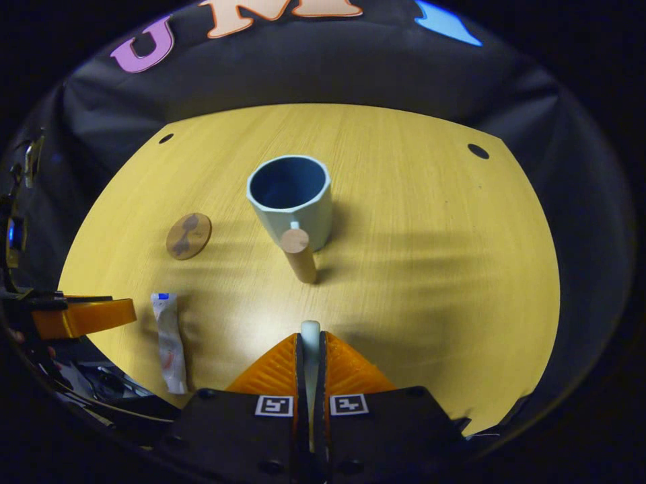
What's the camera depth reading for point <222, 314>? Point <222, 314> sits 8.9 inches from the camera.
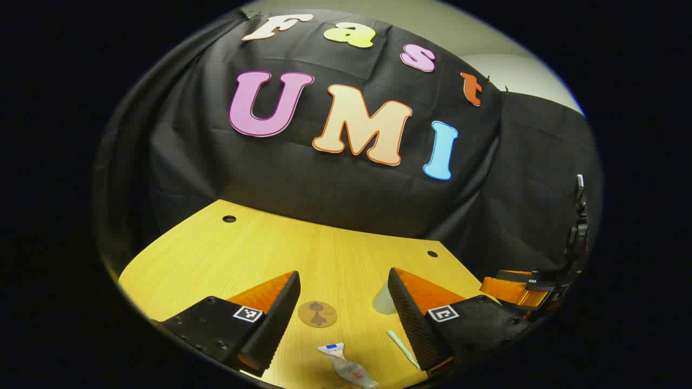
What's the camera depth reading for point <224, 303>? Point <224, 303> sits 2.4 inches from the camera.
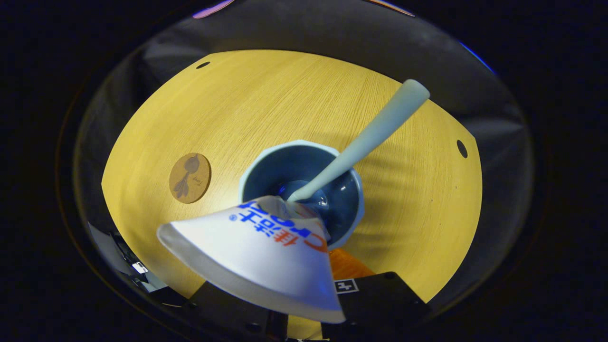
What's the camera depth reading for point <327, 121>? Point <327, 121> sits 8.6 inches from the camera.
